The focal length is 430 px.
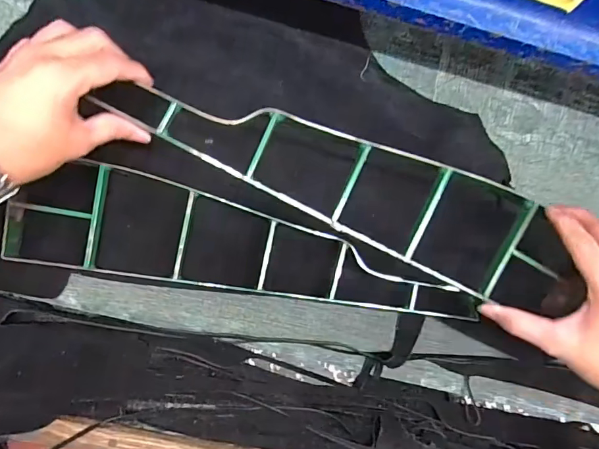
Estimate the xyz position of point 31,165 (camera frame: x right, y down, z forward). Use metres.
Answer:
(-0.191, -0.041, 0.308)

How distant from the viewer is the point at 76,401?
42.7 centimetres

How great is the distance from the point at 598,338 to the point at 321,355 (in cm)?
24.9

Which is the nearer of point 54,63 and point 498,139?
point 54,63

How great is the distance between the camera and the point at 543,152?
509 mm

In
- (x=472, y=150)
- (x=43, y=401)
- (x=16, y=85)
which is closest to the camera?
(x=16, y=85)

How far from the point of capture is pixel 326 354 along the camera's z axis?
464 mm

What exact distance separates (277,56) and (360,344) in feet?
1.057

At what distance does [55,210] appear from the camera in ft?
1.426

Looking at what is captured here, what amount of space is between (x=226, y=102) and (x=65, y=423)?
0.370 meters

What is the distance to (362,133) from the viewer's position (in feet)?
1.582

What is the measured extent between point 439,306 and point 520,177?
17.5cm

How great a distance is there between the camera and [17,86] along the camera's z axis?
28.8cm

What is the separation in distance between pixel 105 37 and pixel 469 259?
1.341ft

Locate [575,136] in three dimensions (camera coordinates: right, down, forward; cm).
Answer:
(31.7, -10.0, 51.4)

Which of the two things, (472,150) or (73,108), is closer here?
(73,108)

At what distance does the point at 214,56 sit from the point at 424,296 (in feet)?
1.127

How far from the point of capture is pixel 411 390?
0.494 m

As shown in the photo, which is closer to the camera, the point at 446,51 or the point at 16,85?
the point at 16,85

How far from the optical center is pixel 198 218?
0.442 m

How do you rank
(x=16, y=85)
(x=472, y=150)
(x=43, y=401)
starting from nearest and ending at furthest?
(x=16, y=85) → (x=43, y=401) → (x=472, y=150)

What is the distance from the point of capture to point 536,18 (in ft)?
1.245

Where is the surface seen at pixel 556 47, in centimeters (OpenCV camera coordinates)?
(22.1, -15.2, 38.9)
